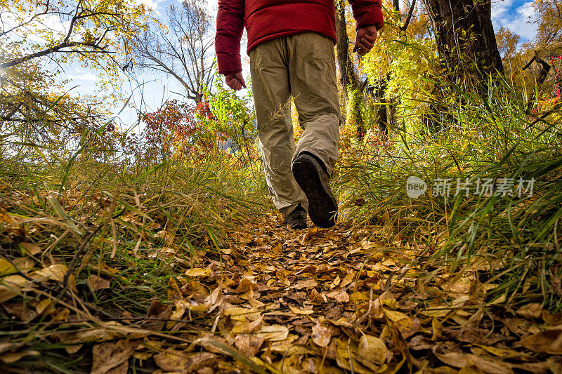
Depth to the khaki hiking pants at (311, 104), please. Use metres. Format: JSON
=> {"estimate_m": 1.46}
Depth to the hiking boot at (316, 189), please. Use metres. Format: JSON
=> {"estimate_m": 1.26}
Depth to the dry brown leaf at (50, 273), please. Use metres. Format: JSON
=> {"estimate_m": 0.63}
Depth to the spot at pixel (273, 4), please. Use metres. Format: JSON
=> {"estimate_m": 1.41}
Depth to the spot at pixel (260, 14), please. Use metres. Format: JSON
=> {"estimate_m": 1.45}
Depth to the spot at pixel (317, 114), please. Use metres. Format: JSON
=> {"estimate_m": 1.46}
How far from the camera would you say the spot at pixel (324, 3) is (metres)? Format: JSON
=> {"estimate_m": 1.44}
